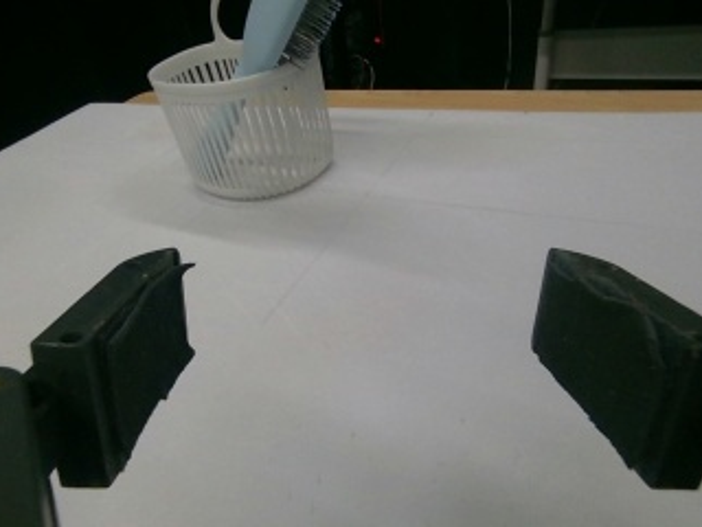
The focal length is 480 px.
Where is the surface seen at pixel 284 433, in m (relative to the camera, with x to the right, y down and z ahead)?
(-0.029, 0.073, 0.203)

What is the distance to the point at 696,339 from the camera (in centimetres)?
6.7

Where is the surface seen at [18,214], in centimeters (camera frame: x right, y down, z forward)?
(-30.2, -4.5, 41.3)

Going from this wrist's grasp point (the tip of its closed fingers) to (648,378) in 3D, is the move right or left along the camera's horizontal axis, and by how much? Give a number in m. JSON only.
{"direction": "right", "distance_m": 0.041}

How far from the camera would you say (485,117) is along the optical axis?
415mm

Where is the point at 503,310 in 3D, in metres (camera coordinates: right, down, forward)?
(0.075, 0.023, 0.241)

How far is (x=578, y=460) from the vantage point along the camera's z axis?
18.0 cm

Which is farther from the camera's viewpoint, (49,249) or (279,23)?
(49,249)

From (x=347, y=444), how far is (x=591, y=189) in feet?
0.74

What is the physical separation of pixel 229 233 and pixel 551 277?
0.890 feet

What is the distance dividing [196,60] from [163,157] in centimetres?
10.8

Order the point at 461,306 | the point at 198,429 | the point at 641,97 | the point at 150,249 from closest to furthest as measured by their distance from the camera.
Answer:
the point at 198,429 → the point at 461,306 → the point at 150,249 → the point at 641,97

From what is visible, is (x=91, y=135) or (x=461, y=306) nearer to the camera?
(x=461, y=306)

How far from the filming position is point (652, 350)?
0.07 meters

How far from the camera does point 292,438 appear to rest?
7.91 inches

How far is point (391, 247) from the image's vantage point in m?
0.29

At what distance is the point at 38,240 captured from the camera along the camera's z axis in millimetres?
369

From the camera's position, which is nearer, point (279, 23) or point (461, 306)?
point (461, 306)

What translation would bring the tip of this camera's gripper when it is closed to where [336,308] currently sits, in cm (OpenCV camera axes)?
(-1.0, 1.8, 14.5)

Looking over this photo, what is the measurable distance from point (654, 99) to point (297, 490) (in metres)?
0.44

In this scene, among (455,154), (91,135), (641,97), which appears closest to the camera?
(455,154)

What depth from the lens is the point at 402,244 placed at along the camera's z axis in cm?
29.3

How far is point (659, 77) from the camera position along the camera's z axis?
1429 millimetres

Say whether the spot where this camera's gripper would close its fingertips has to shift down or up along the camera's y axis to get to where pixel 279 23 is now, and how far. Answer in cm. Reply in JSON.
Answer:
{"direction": "up", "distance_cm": 14.8}

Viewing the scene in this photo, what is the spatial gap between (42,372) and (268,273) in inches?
8.91

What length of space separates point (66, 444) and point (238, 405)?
15.6cm

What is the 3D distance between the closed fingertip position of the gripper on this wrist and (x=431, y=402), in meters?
0.11
